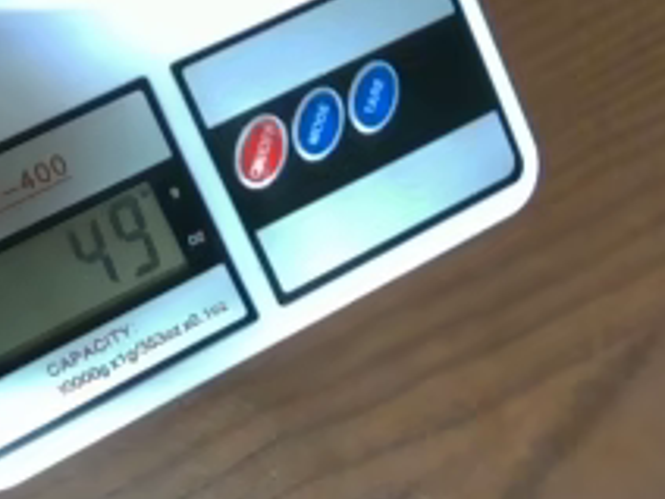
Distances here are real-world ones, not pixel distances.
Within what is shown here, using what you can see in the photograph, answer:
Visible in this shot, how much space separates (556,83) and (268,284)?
0.322 feet

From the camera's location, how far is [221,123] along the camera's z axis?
0.214 metres

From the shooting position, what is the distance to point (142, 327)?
20.6 centimetres

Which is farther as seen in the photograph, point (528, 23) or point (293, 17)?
point (528, 23)

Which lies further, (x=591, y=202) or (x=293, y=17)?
(x=591, y=202)

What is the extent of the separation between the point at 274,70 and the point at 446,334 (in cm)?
7.5

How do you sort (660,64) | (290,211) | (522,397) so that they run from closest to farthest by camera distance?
1. (290,211)
2. (522,397)
3. (660,64)

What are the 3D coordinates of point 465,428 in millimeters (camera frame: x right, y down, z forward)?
(31, 43, 246)

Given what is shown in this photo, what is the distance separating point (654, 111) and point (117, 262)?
149 mm

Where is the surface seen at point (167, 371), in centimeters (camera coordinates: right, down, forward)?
(-3.4, 2.5, 20.8)

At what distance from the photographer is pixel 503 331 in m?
0.253

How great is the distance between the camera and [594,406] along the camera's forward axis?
0.259 m

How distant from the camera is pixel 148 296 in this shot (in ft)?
0.678

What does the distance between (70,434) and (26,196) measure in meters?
0.048

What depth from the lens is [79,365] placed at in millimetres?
200

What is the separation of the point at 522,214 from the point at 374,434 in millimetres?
66

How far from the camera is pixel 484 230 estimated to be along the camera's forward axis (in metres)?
0.256

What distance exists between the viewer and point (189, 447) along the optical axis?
222 millimetres

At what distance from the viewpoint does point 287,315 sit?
219 mm

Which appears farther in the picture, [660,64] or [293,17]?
[660,64]

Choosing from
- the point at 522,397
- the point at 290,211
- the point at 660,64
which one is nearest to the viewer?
the point at 290,211

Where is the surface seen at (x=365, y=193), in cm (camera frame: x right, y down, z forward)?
(0.6, -1.2, 22.7)

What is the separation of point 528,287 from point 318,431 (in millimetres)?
64
